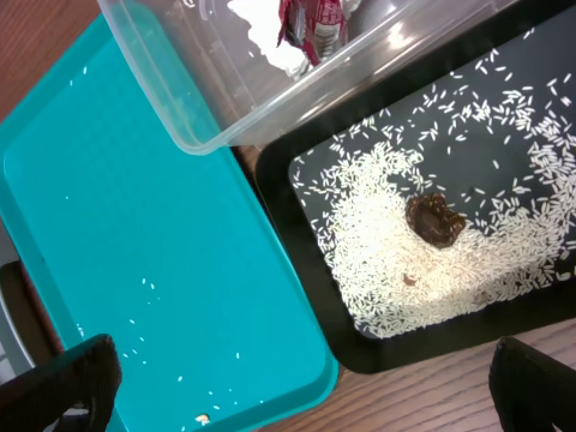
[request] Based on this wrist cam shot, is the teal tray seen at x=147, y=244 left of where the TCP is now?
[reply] Yes
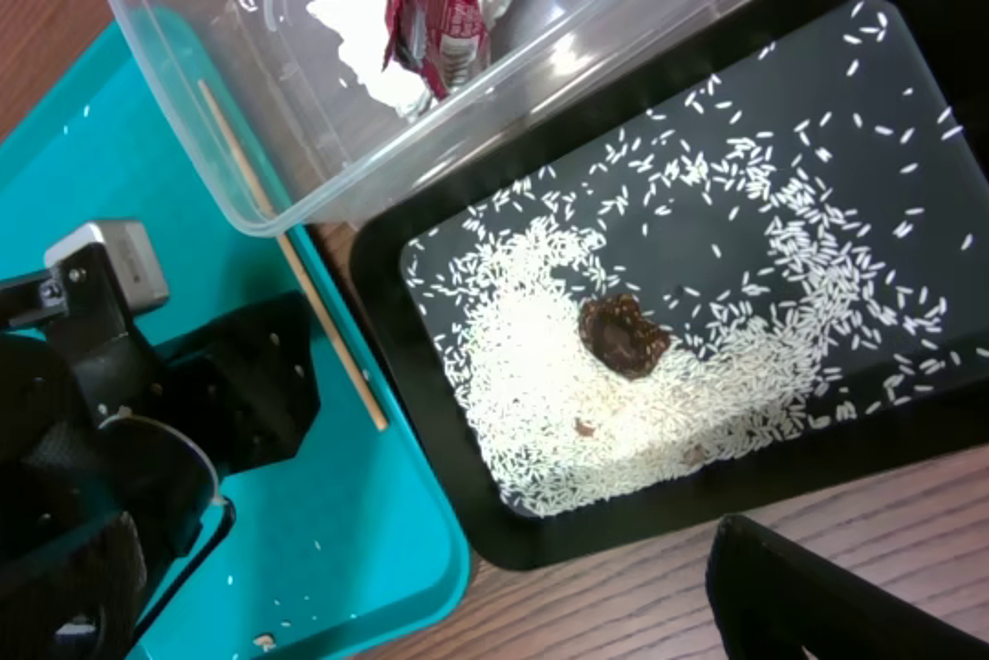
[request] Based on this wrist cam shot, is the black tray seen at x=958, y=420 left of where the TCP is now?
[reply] No
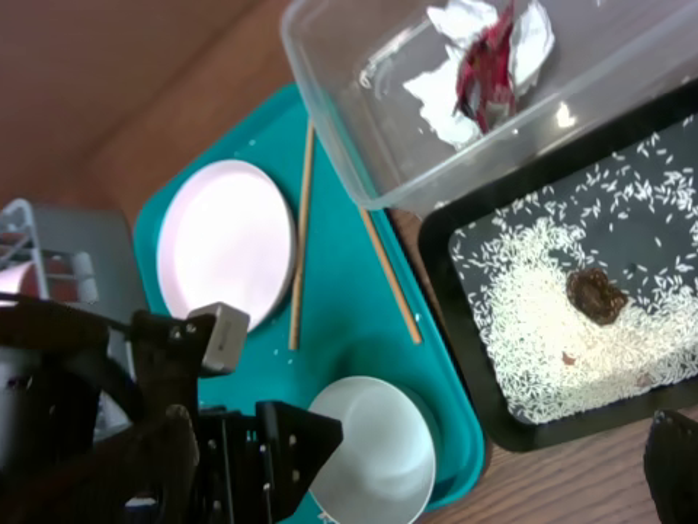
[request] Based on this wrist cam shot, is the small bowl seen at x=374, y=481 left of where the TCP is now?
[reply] Yes
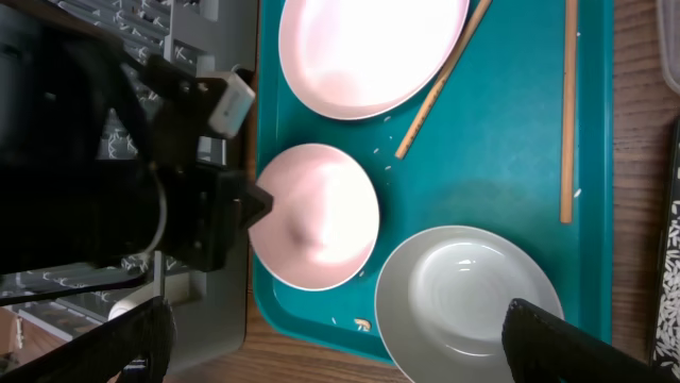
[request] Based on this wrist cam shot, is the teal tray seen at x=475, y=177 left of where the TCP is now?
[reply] No
